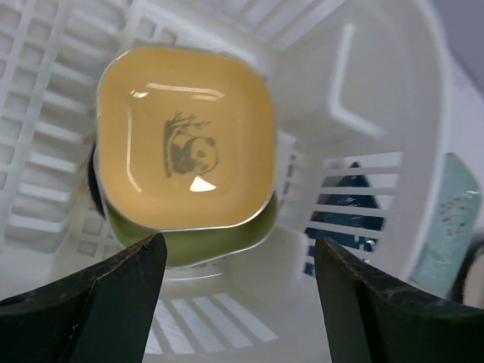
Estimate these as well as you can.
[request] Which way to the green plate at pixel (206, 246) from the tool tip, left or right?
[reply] Left
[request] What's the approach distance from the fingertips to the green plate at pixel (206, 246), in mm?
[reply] 66 mm
